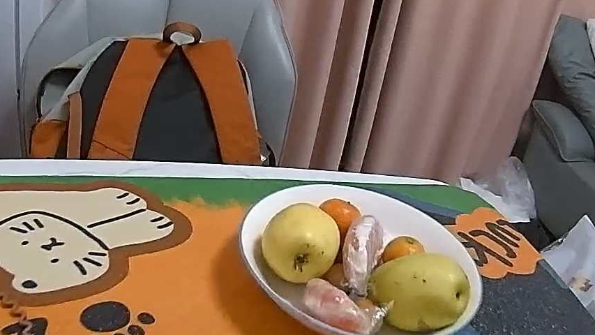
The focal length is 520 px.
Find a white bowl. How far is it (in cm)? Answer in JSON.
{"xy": [400, 219], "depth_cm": 48.8}
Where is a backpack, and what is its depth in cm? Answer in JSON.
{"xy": [144, 100], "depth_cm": 77.1}
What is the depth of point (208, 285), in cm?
41.8
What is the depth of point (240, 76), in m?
0.809
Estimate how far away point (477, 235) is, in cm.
54.6
